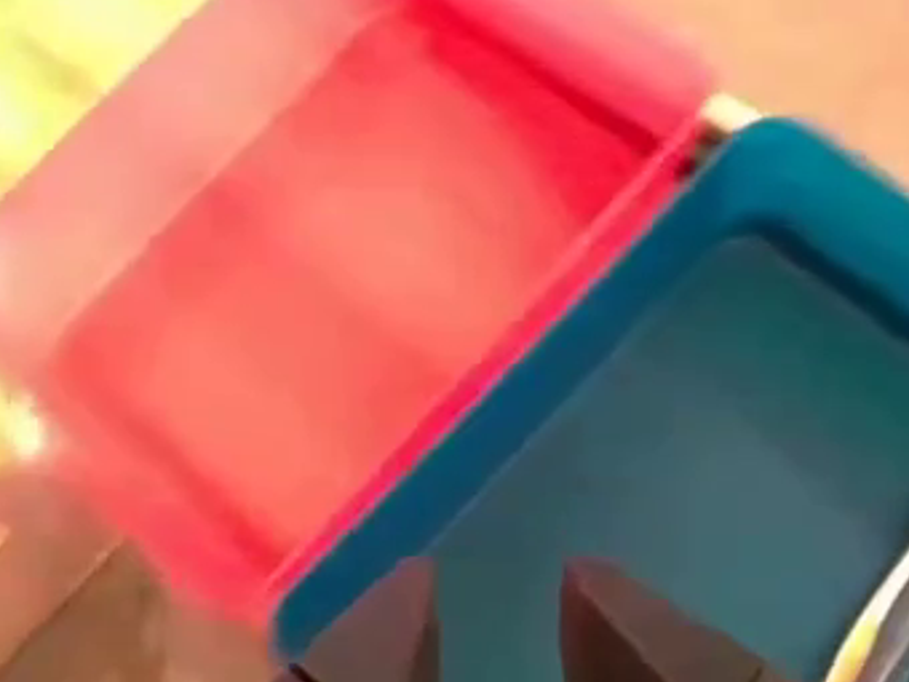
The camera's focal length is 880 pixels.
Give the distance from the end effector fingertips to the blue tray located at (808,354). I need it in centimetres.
27.2

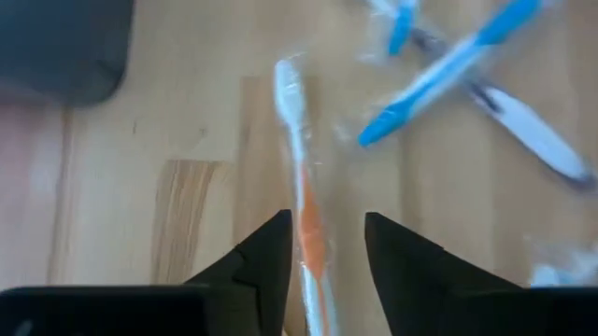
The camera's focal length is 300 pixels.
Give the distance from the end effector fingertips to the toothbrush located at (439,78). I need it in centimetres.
9.4

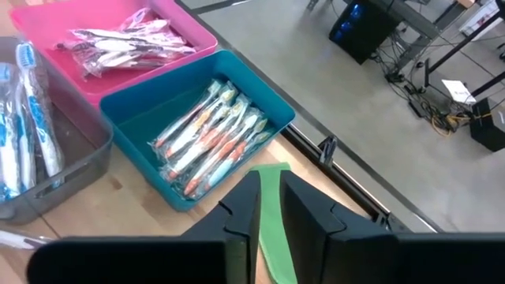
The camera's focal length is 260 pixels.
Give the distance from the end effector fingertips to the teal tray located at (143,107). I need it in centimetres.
35.4

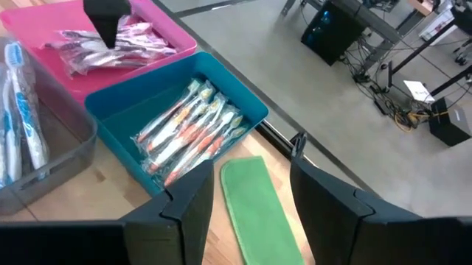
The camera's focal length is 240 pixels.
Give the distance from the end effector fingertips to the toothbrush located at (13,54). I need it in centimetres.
37.0

